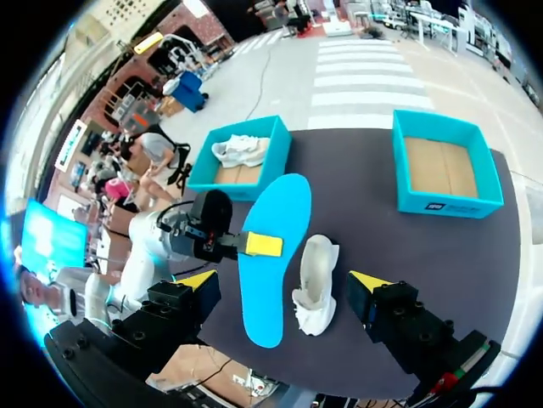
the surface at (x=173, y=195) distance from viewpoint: 224.2 cm
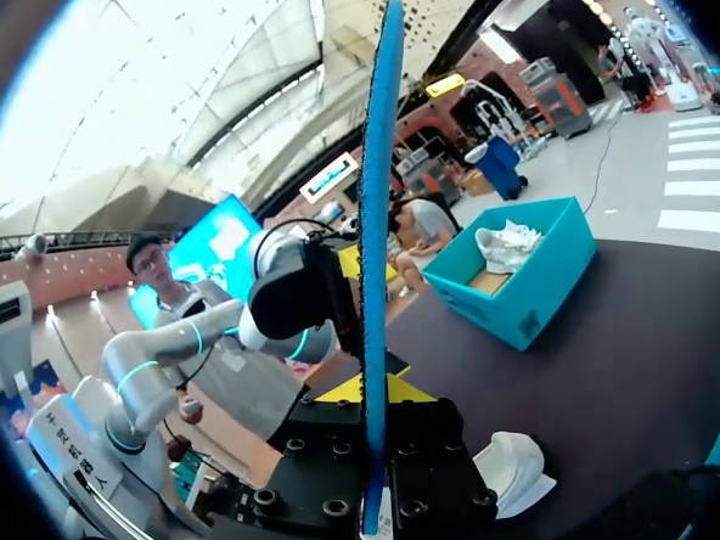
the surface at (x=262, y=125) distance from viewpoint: 510.5 cm
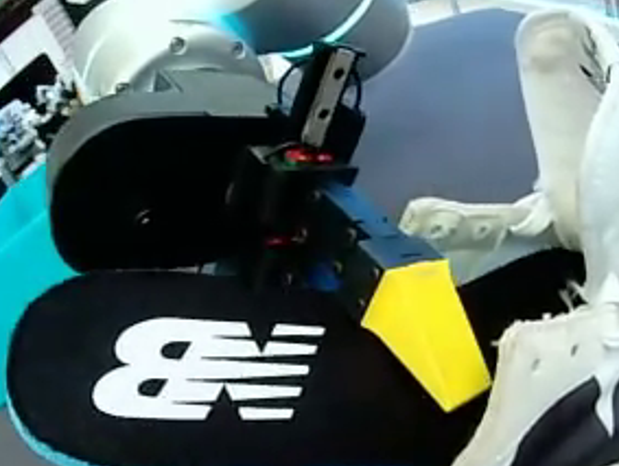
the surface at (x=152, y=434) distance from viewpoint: 8.7 cm
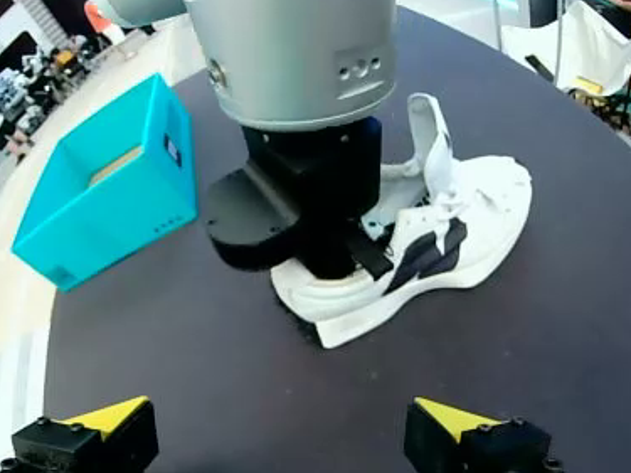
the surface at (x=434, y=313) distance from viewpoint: 32.6 cm
